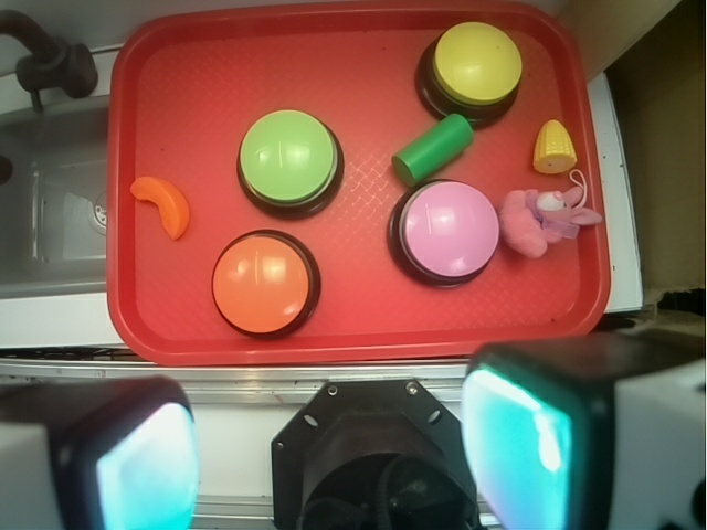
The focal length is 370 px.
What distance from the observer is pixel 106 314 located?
29.8 cm

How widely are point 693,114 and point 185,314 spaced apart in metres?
0.44

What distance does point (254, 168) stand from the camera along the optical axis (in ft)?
0.91

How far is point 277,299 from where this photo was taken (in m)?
0.27

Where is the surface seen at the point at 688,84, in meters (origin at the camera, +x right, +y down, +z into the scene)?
(0.284, -0.149, 0.251)

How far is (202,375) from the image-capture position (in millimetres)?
289

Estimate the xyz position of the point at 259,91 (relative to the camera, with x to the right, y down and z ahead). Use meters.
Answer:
(-0.067, -0.157, 0.314)

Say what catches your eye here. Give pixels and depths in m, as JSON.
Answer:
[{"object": "red tray", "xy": [144, 320], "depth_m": 0.298}, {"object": "pink button", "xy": [447, 230], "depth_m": 0.270}, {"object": "pink toy", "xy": [536, 218], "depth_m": 0.279}, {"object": "green cylinder", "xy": [431, 150], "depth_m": 0.281}]

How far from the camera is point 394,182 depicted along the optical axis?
0.30 metres

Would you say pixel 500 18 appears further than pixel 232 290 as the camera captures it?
Yes

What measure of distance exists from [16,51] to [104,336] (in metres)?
0.28

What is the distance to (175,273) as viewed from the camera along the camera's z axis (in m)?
0.30

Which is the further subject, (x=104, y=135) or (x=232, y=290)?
(x=104, y=135)

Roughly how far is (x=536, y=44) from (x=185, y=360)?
41.4 cm

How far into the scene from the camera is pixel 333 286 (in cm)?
30.0

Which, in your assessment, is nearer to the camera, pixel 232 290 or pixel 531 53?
pixel 232 290

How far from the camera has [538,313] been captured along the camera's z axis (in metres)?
0.30

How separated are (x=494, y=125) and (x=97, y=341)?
384 mm
